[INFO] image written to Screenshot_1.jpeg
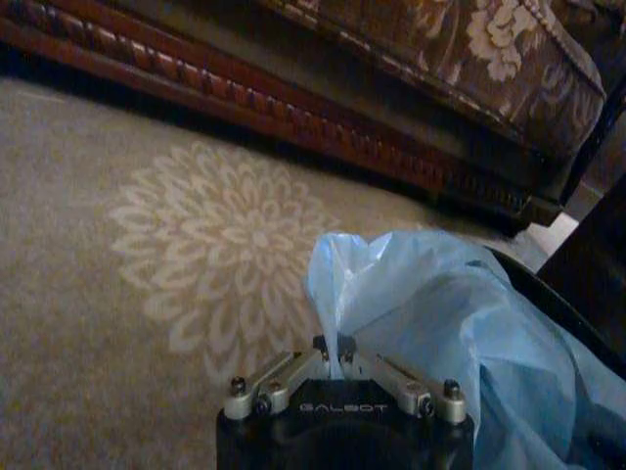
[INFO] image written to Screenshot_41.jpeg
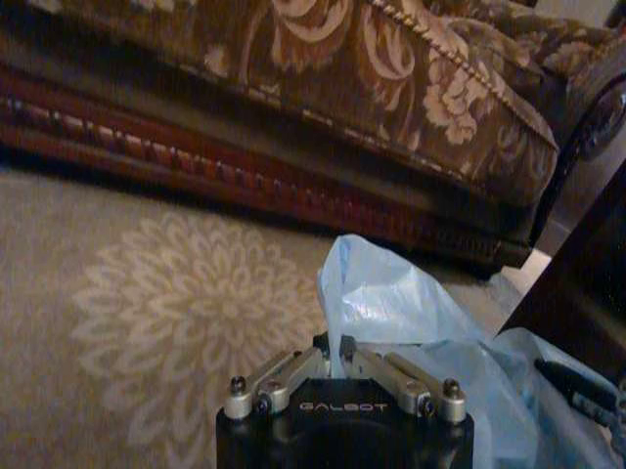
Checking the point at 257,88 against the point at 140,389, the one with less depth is the point at 140,389.
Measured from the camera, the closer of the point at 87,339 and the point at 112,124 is the point at 87,339.
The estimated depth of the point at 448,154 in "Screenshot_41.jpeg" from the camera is 706 mm.
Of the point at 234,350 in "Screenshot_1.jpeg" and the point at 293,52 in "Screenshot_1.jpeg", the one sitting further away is the point at 293,52 in "Screenshot_1.jpeg".
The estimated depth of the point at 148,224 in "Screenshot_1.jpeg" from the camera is 468 mm.
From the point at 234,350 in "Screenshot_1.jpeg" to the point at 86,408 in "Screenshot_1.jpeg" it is 159 mm.
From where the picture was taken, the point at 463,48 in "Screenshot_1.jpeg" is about 591 mm away.
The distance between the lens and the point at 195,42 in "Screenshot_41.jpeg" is 424 mm.
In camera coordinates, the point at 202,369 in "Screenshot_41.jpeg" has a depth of 466 mm.
